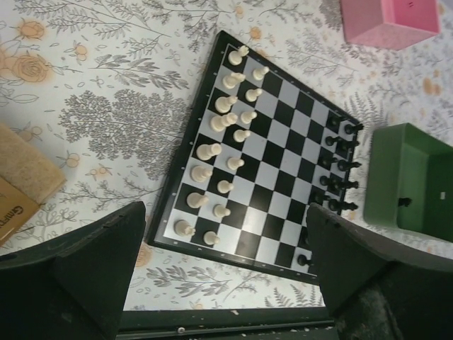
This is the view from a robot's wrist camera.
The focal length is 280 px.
Fingertips to the black pawn seen at column 302, row 261: how far? Give it in centimetres.
=> I'd put it at 28.7 cm.
Is the chessboard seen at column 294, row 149 on the gripper's right or left side?
=> Right for the chessboard.
How far is the black chessman seen at column 350, row 129 laterally from where the fingertips are? Give it in centimetres.
=> 19.9 cm right.
Along the approach axis, how far is the black chessman seen at column 350, row 129 ahead of the jaws? Give it in centimetres.
=> Roughly 26.2 cm ahead of the tips.
